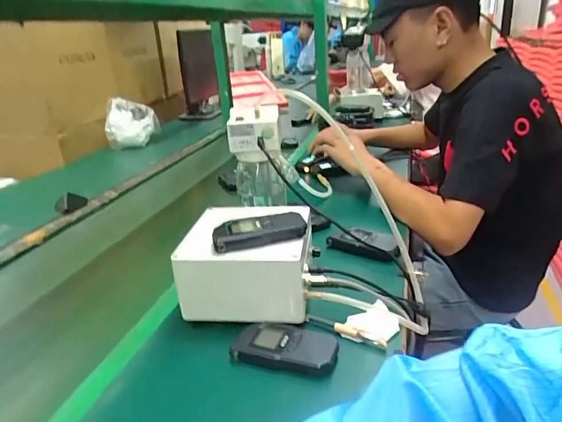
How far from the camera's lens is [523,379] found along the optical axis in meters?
0.301

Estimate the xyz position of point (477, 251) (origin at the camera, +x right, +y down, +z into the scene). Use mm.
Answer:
(384, 80, 831)

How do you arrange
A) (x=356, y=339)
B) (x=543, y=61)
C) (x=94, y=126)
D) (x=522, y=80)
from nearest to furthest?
1. (x=356, y=339)
2. (x=522, y=80)
3. (x=94, y=126)
4. (x=543, y=61)

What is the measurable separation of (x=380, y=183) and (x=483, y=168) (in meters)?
0.174

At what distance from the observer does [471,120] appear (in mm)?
779

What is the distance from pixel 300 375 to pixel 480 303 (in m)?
0.589

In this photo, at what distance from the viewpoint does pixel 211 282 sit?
1.691ft

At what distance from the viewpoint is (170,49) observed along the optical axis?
1.696 metres

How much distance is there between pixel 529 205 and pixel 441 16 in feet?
1.300

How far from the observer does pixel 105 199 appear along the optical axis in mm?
1009

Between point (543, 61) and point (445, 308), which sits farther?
point (543, 61)

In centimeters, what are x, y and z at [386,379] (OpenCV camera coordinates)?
(8.2, 13.1, 32.9)

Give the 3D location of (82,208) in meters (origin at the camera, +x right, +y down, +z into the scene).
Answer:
(-0.435, -0.004, 0.936)

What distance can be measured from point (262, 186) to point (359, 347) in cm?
34.6

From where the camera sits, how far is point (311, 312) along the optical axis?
55.9cm

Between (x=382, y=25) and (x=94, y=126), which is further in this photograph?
(x=94, y=126)

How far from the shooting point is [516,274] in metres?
0.881

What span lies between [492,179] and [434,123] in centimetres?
49.7

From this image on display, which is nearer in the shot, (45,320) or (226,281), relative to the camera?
(226,281)

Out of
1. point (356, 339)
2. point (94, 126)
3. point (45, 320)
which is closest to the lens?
point (356, 339)

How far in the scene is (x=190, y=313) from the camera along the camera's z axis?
53.7 cm

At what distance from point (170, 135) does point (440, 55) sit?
115.4 cm

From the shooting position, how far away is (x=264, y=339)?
0.498 meters
